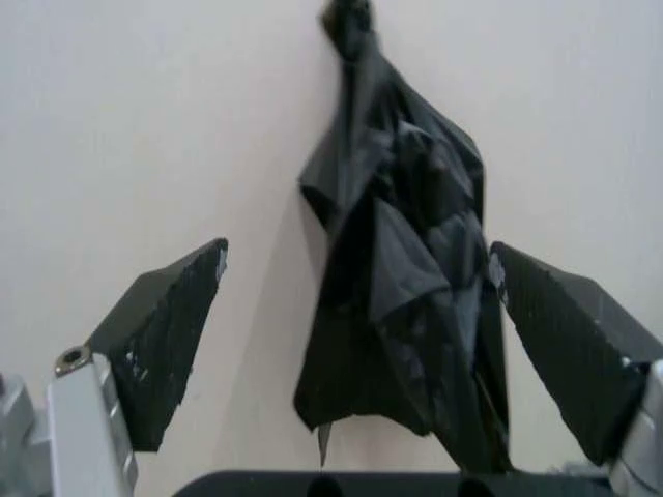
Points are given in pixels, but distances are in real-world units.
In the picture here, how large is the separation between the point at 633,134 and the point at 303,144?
67.4 cm

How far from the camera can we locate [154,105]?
1.139 feet

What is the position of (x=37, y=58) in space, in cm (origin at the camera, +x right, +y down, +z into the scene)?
(-26.7, -13.1, 30.7)

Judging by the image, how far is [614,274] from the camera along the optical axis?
0.70 meters

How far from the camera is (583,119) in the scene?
597mm

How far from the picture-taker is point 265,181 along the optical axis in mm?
404

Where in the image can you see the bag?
[414,301]

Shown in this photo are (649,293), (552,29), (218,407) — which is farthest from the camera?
(649,293)

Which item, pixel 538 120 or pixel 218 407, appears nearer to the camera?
pixel 218 407

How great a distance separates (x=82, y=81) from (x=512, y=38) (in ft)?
1.85

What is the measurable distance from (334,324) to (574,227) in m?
0.55

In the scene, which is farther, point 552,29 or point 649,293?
point 649,293

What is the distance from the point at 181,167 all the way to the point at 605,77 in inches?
28.24

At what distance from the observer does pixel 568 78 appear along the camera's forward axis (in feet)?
1.86

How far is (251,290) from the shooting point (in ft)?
1.37

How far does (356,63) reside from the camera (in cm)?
36.8

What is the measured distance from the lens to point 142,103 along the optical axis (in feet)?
1.13

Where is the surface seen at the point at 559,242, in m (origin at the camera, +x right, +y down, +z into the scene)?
(0.428, -0.009, 0.621)
